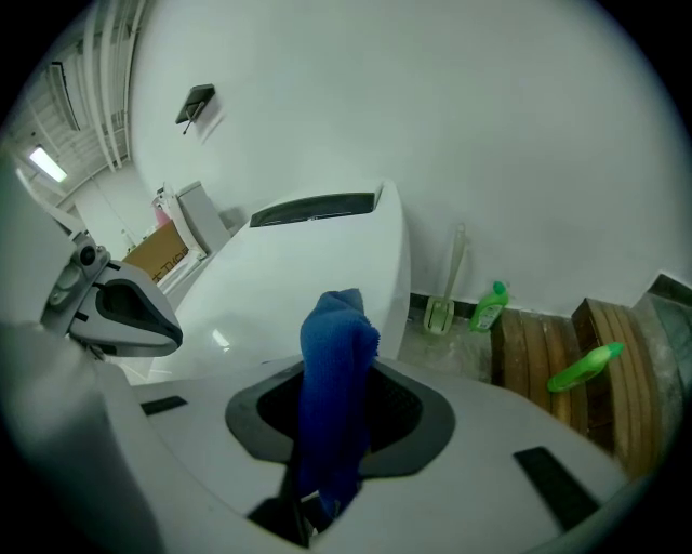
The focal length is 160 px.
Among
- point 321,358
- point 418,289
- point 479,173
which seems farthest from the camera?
point 418,289

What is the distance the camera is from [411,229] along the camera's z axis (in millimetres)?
447

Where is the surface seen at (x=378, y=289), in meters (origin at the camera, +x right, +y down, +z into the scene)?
(0.032, 0.012, 0.150)

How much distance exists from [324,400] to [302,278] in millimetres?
144

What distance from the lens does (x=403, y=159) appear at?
0.331m

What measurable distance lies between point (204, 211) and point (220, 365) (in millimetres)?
783

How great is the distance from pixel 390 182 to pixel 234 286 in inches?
13.42

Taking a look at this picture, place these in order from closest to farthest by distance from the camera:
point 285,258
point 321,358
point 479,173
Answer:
point 321,358, point 285,258, point 479,173

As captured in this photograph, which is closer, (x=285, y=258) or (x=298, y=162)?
(x=285, y=258)

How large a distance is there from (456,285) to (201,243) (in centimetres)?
108.9

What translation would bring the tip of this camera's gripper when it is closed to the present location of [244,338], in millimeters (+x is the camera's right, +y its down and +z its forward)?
(-107, 18, 58)

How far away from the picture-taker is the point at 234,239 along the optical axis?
0.351 metres

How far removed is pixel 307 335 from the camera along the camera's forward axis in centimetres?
8.6

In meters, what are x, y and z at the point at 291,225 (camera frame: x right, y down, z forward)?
(-0.098, -0.094, 0.287)

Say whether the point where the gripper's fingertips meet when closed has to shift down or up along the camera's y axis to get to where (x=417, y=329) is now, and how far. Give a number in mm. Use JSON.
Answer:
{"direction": "down", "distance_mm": 153}

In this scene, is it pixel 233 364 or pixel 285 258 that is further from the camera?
pixel 285 258

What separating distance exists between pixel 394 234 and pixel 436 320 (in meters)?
0.475

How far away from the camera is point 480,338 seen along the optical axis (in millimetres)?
489

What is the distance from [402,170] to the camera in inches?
13.79

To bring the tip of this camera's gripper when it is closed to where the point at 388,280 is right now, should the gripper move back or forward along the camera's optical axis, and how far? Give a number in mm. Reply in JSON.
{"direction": "forward", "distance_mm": 46}

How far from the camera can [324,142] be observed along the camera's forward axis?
378 mm

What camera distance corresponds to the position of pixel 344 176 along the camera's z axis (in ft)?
1.415

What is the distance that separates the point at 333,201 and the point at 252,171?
1.836 feet

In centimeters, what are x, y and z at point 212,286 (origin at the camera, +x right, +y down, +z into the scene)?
(-24.3, 1.8, 25.3)

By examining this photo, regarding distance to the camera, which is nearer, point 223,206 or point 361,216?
point 361,216

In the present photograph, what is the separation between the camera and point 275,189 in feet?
1.891

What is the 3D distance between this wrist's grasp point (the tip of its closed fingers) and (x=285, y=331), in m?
0.071
